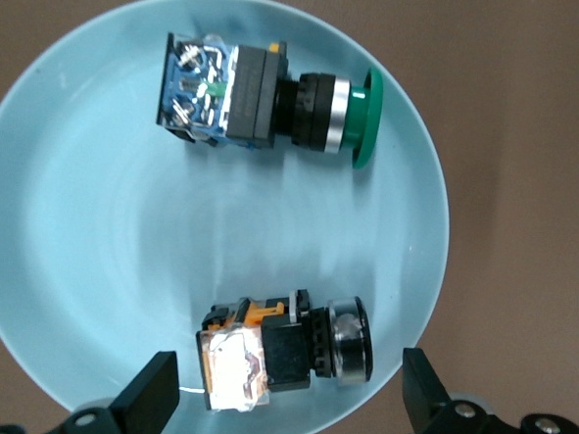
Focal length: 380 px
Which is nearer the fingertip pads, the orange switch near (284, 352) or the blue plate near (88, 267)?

Should be the orange switch.

